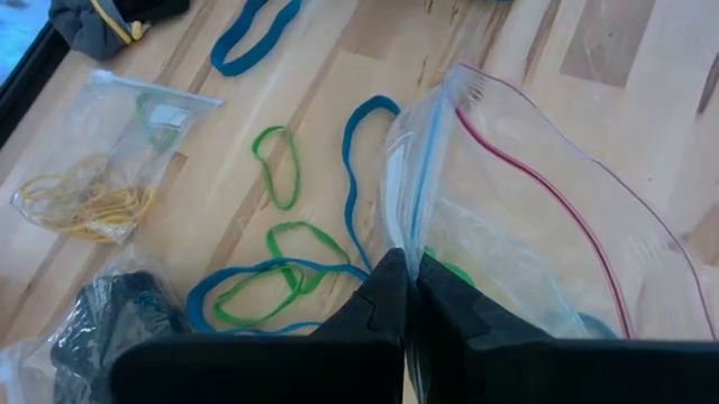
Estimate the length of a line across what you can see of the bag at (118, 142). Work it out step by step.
Physical span ≈ 16.1 cm
Edge pixels: (56, 232), (158, 85)
Span in the image = √((158 - 56)² + (232 - 85)²) = 179 px
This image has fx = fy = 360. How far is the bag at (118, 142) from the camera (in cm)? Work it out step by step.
Distance = focal length · physical span / span in the image = 360 · 16.1 / 179 = 32.4 cm
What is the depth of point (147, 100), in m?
0.354
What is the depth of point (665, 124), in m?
0.240
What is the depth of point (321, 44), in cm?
32.6
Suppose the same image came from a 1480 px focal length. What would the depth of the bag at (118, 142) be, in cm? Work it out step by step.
Distance = focal length · physical span / span in the image = 1480 · 16.1 / 179 = 133.1 cm
